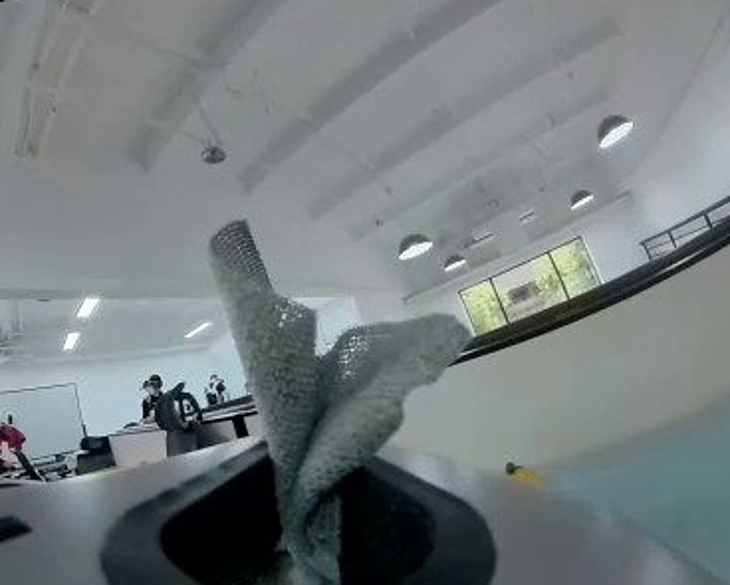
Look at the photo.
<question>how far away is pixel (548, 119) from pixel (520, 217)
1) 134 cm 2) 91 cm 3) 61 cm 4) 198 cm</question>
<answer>4) 198 cm</answer>
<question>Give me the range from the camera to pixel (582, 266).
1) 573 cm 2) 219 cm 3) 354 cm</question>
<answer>1) 573 cm</answer>
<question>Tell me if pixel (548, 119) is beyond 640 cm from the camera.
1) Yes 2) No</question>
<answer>2) No</answer>
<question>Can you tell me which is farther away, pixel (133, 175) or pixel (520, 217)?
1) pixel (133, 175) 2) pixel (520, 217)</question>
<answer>2) pixel (520, 217)</answer>
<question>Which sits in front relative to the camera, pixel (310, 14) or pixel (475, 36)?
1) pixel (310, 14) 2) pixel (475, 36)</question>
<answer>1) pixel (310, 14)</answer>
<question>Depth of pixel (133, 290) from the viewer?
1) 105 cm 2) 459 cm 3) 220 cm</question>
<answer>3) 220 cm</answer>
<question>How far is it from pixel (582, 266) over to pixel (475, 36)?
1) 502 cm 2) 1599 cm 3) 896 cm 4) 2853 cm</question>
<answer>1) 502 cm</answer>
